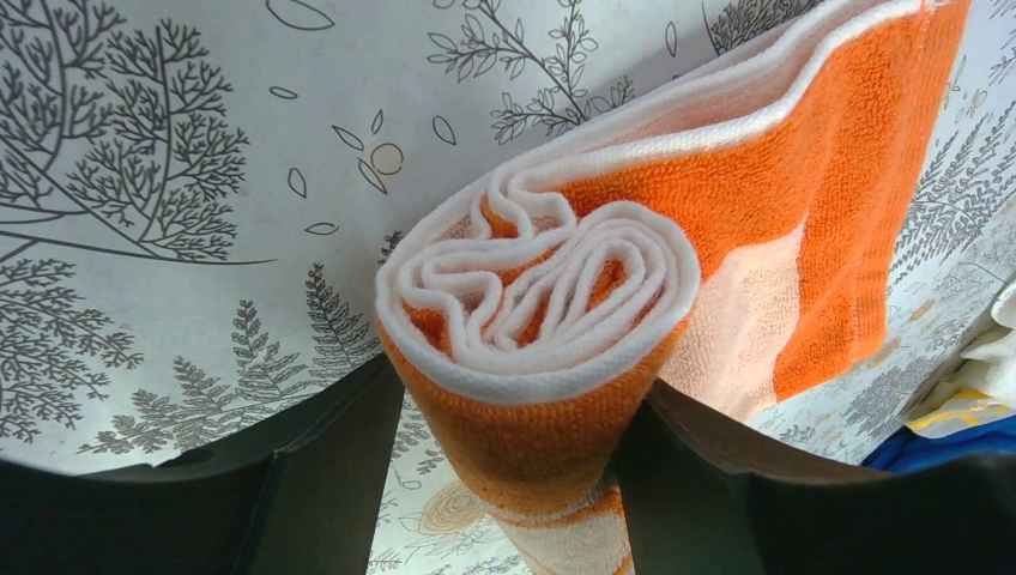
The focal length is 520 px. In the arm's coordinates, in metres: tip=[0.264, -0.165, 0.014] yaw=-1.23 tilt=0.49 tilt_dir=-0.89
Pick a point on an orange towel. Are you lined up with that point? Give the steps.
Orange towel: pixel (667, 248)
Going straight down, the gripper lands at: (501, 360)
Gap right in the image: about 0.027 m
Gap up in the image: about 0.048 m
Image right, in the arm's axes = (cos(yaw), sin(yaw)) = (cos(-1.23), sin(-1.23)) = (0.334, -0.942)
Image up, in the arm's axes = (-sin(yaw), cos(yaw)) = (0.942, 0.334)
Move = gap right * image right + gap up * image up = 0.027 * (0.334, -0.942) + 0.048 * (0.942, 0.334) = (0.054, -0.009) m
Goal = tip + move = (0.264, -0.165) + (0.054, -0.009) = (0.318, -0.174) m
Length of the move = sqrt(0.054^2 + (-0.009)^2) = 0.055 m
Lined up (within 0.02 m)? 0.055 >= 0.02, so no
